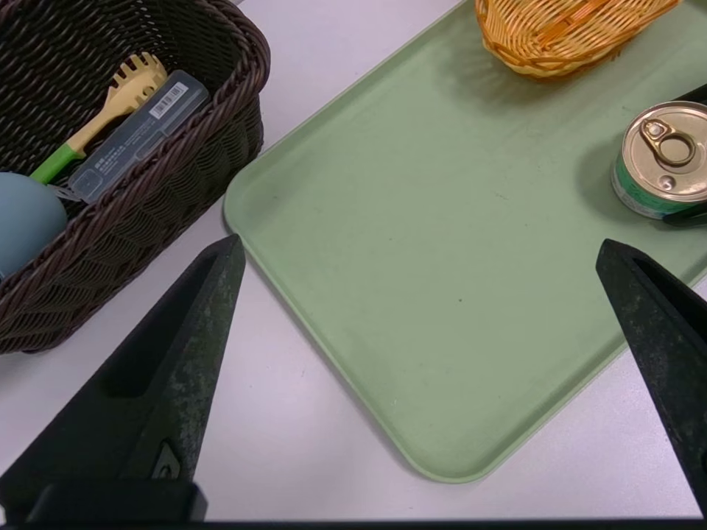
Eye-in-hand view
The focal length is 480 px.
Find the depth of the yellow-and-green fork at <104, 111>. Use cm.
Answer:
Somewhere near 39.4 cm.
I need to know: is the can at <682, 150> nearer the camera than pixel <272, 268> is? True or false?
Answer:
true
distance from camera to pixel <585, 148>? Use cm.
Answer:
The depth is 32.2 cm.
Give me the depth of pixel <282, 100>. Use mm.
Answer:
Looks like 400 mm.
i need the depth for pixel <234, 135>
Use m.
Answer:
Somewhere near 0.317 m.
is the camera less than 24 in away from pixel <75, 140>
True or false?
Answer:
true
